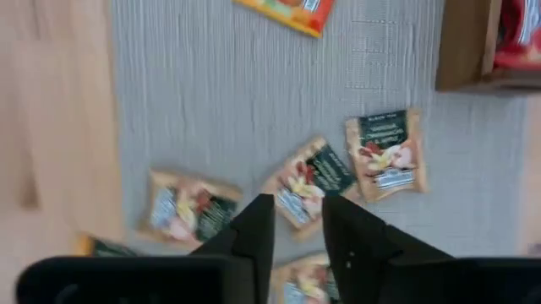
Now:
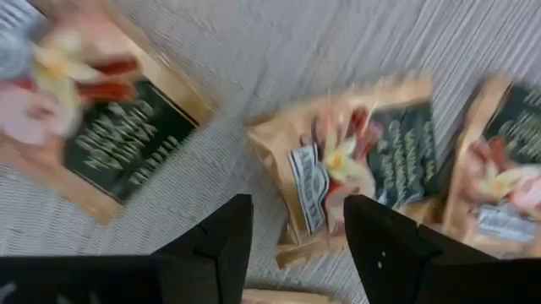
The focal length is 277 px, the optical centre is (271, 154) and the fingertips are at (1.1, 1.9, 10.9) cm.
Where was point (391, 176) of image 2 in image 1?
[328, 184]
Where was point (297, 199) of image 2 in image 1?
[289, 213]
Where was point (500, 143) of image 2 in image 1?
[371, 144]
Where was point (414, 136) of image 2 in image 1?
[329, 163]
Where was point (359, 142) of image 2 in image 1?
[306, 176]
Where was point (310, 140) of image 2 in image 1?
[282, 186]
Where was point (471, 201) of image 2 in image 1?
[371, 176]
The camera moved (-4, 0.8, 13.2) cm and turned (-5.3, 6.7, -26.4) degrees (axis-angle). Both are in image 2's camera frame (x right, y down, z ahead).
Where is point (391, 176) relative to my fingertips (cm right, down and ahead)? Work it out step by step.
Match in image 1: (328, 184)
Lens distortion: small
Without the rotation = (328, 184) rotated by (5.3, -6.7, 26.4) degrees = (283, 173)
Parallax in x = 283 - 391 = -108 px
Pixels from centre = 283 - 271 = 12 px
Depth = (focal length * move right - pixels from centre * move ahead) / parallax = (277 * (-4) - 12 * 13.2) / (-108) = (-1108 - 158.4) / (-108) = -1266.4 / (-108) = 11.7 cm
Right of the camera = (x - centre x) * depth / focal length = (391 - 271) * 11.7 / 277 = 5.1 cm
Down from the camera = (y - centre y) * depth / focal length = (176 - 154) * 11.7 / 277 = 0.9 cm
Offset = (right, down, depth) - fingertips = (5.1, 0.9, 11.7) - (1.1, 1.9, 10.9) = (4.0, -1.0, 0.8) cm
If I closed now, would that point be between the fingertips? maybe
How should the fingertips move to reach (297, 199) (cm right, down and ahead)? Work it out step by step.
Match in image 1: (289, 213)
Lens distortion: small
Without the rotation = (289, 213) rotated by (5.3, -6.7, 26.4) degrees = (236, 182)
Parallax in x = 236 - 297 = -61 px
Pixels from centre = 236 - 271 = -35 px
Depth = (focal length * move right - pixels from centre * move ahead) / parallax = (277 * (-4) - (-35) * 13.2) / (-61) = (-1108 - (-462)) / (-61) = -646 / (-61) = 10.6 cm
Right of the camera = (x - centre x) * depth / focal length = (297 - 271) * 10.6 / 277 = 1.0 cm
Down from the camera = (y - centre y) * depth / focal length = (199 - 154) * 10.6 / 277 = 1.7 cm
Offset = (right, down, depth) - fingertips = (1.0, 1.7, 10.6) - (1.1, 1.9, 10.9) = (-0.1, -0.2, -0.3) cm
If I closed now, would that point be between the fingertips? yes
